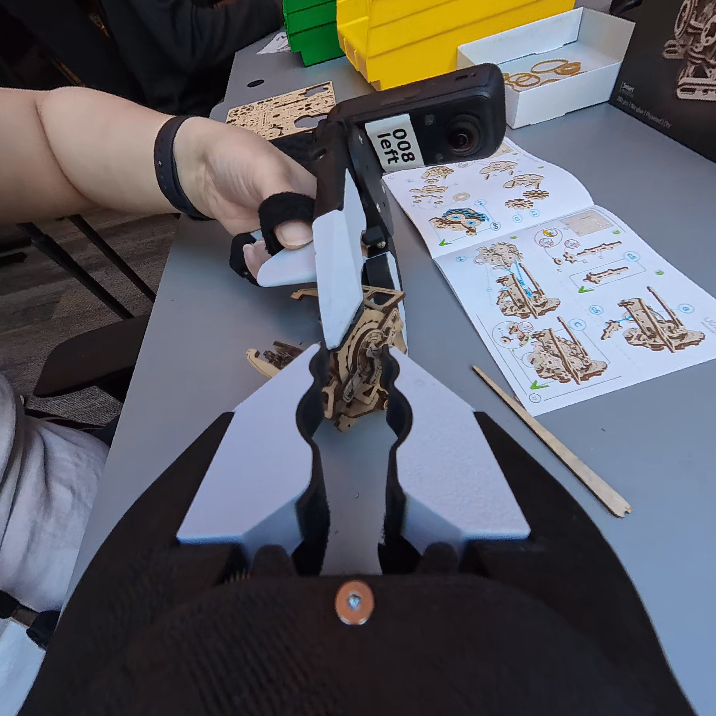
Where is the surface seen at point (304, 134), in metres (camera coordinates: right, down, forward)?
(-0.067, -0.277, 0.426)

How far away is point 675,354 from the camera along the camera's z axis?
19.3 cm

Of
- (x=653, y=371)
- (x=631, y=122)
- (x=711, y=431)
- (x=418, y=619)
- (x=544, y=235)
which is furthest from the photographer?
(x=631, y=122)

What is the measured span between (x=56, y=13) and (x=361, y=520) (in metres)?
1.475

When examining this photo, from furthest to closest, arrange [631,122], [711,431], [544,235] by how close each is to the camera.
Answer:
[631,122] > [544,235] > [711,431]

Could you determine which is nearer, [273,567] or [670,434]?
[273,567]

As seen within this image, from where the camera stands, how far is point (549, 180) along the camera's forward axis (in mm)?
297

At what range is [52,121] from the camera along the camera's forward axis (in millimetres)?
280

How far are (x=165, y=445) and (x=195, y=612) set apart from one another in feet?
0.687

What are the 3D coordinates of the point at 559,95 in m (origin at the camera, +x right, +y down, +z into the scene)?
(0.209, -0.271, 0.355)

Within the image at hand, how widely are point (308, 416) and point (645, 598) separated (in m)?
0.164

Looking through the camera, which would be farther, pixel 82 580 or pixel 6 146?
pixel 6 146

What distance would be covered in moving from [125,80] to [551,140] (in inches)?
49.36

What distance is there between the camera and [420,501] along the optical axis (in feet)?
0.222

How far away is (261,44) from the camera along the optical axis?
86.7 cm

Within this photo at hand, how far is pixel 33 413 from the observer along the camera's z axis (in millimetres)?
401

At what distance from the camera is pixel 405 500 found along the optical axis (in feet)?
0.225

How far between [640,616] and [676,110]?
1.412 ft

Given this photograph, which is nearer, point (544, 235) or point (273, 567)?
point (273, 567)

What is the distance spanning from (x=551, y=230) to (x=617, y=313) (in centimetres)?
9.1

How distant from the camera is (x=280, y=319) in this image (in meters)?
0.275

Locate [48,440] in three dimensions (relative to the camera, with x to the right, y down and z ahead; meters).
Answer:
(-0.276, 0.075, 0.293)

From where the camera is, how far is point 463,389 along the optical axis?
0.678 ft
